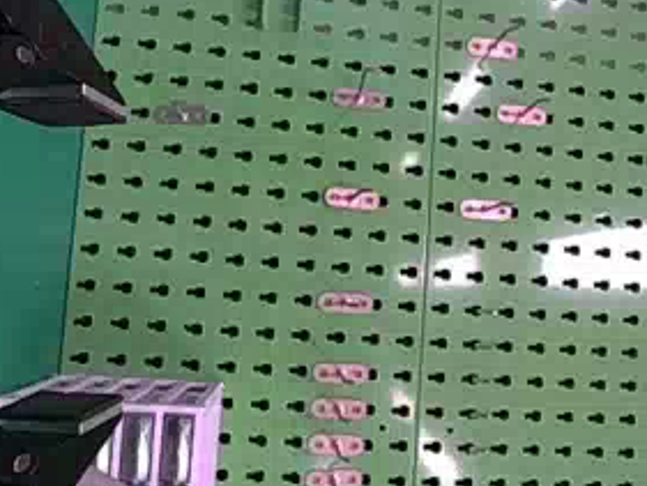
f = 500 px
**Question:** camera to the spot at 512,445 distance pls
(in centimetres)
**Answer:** 69.4 centimetres from the camera.

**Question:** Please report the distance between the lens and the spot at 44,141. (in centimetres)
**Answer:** It's about 60.6 centimetres away.

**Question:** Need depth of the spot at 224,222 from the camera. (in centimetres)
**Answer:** It's 69.8 centimetres away.

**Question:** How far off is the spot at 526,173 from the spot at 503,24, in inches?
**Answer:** Close to 9.1 inches.

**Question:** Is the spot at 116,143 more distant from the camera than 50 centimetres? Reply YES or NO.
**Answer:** YES.

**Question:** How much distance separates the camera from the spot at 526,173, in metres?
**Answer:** That's 0.729 metres.

